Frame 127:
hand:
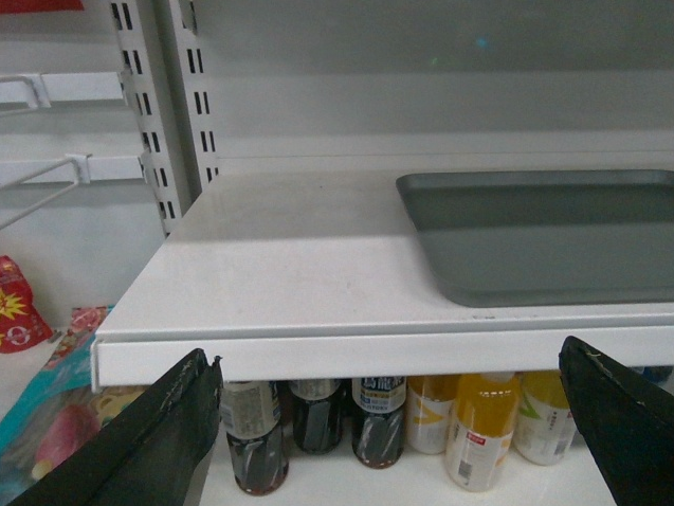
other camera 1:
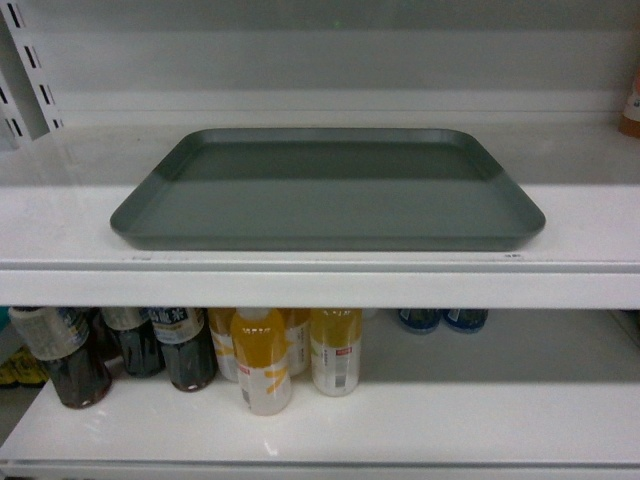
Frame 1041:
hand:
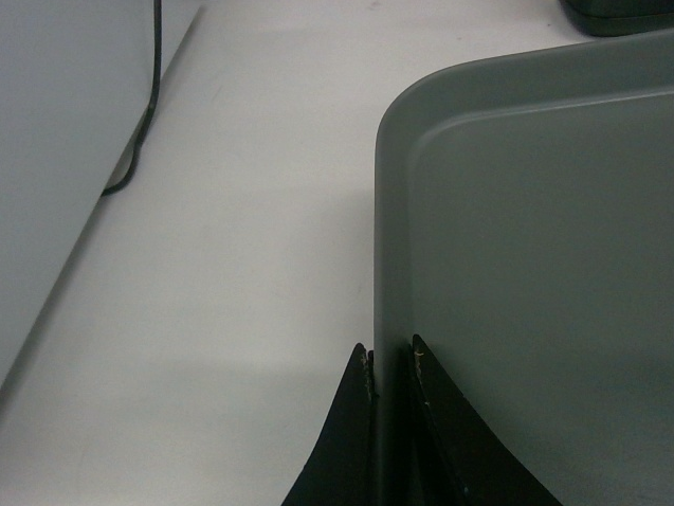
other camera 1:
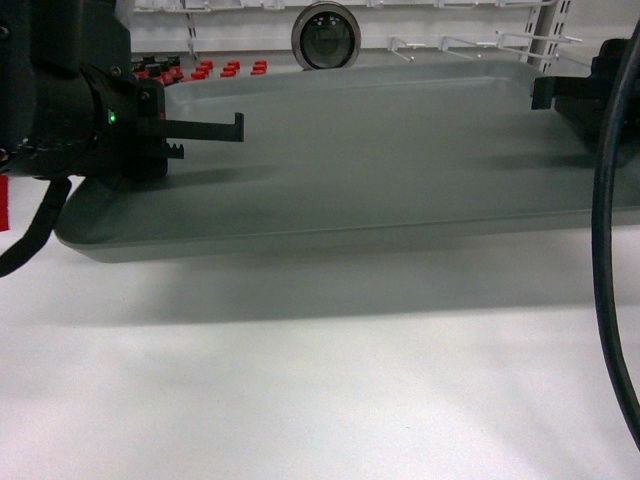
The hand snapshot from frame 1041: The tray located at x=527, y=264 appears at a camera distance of 11 cm.
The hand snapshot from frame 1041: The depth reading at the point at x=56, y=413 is 18 cm.
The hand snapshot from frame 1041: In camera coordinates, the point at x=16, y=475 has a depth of 17 cm.
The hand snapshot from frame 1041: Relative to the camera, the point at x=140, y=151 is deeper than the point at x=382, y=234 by 17 cm.
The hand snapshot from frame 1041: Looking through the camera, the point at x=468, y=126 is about 14 cm away.
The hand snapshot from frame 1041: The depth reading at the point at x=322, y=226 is 22 cm.
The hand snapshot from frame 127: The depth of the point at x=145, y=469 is 7 cm.
